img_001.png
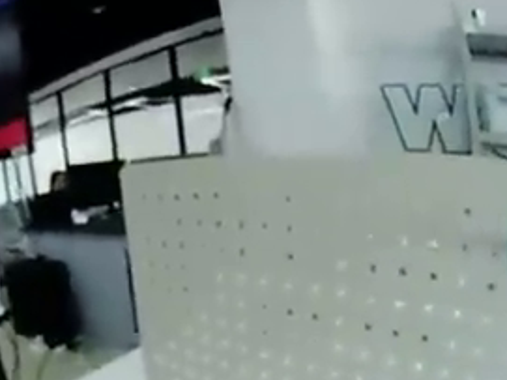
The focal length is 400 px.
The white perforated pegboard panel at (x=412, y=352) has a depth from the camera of 1.0 ft.
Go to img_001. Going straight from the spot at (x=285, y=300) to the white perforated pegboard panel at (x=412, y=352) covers 0.4 ft.
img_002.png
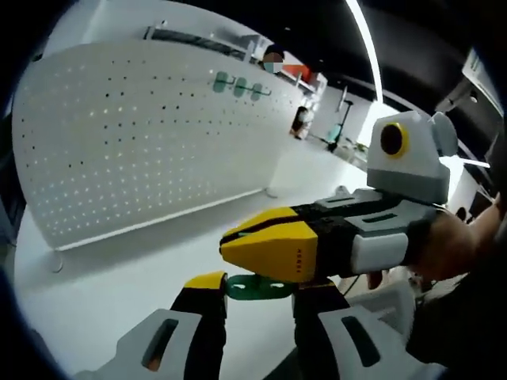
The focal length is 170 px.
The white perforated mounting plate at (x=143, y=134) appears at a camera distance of 0.7 ft.
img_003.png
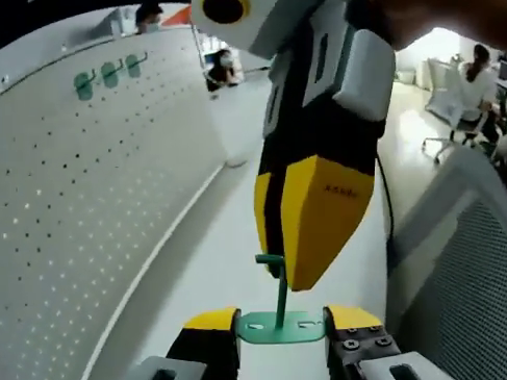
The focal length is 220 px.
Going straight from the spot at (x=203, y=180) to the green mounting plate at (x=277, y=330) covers 1.5 ft.
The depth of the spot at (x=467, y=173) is 0.5 ft.
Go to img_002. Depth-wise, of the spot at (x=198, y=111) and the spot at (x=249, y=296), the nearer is the spot at (x=249, y=296).
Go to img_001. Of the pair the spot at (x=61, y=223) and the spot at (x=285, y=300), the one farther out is the spot at (x=61, y=223).
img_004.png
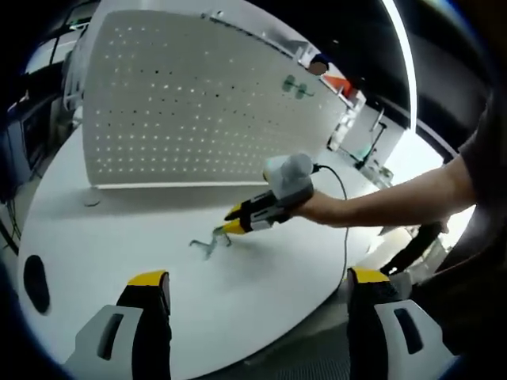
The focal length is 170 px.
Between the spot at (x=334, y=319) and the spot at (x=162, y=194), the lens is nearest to the spot at (x=334, y=319).
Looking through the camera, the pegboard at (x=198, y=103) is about 0.9 ft away.
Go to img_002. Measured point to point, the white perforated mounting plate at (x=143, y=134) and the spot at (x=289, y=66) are 14.2 ft apart.
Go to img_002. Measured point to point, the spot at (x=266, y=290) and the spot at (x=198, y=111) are 1.0 ft apart.
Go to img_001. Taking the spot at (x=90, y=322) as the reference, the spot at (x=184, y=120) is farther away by 5.5 ft.
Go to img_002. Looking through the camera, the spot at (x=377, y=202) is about 0.3 ft away.
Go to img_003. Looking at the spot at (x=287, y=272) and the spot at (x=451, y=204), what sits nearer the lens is the spot at (x=287, y=272).
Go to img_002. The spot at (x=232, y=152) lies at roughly 1.3 ft from the camera.
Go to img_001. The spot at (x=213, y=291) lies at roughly 1.3 ft from the camera.
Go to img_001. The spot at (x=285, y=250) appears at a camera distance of 1.2 ft.
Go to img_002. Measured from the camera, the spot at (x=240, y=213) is 1.5 ft away.
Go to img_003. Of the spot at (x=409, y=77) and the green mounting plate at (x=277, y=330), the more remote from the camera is the spot at (x=409, y=77).
